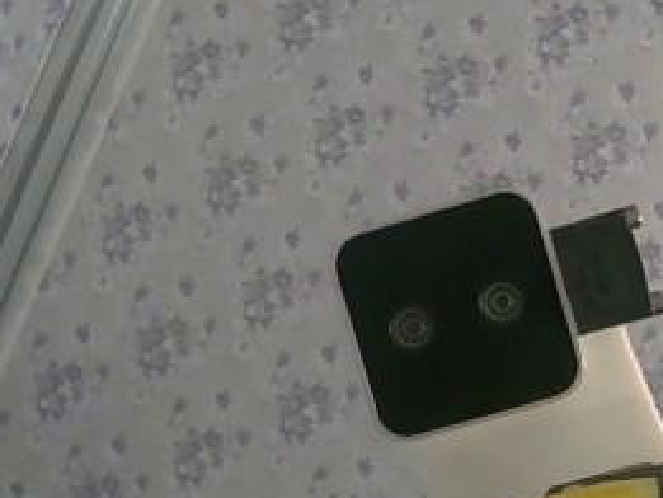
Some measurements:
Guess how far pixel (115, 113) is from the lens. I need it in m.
0.769 metres.
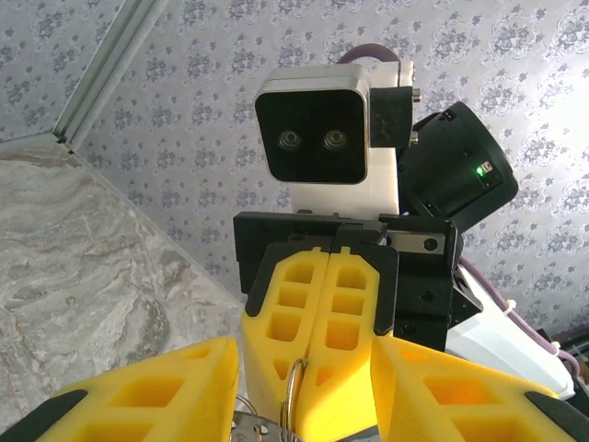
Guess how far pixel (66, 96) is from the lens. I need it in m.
0.681 metres.
